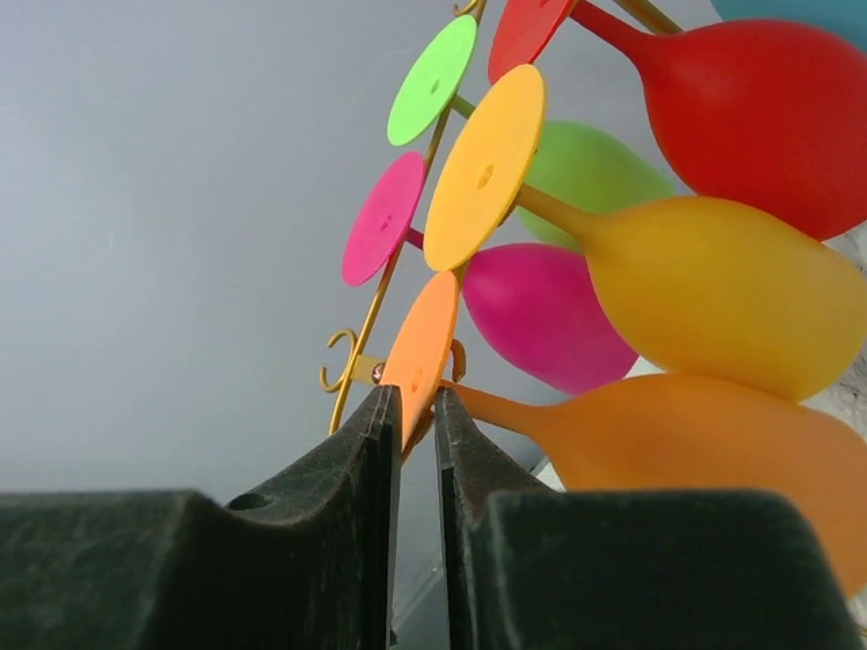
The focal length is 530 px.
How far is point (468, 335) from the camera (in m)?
0.577
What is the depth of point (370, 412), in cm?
11.8
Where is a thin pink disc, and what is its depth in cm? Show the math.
Position in the image: (386, 213)
Opposite edges: (357, 285), (412, 152)
Apparent size = √((412 - 357)² + (285 - 152)²) = 144 px
Real size ≈ 7.4 cm
Distance from the camera = focal length × real size / apparent size = 530 × 7.4 / 144 = 27.2 cm
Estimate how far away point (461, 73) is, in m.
0.252
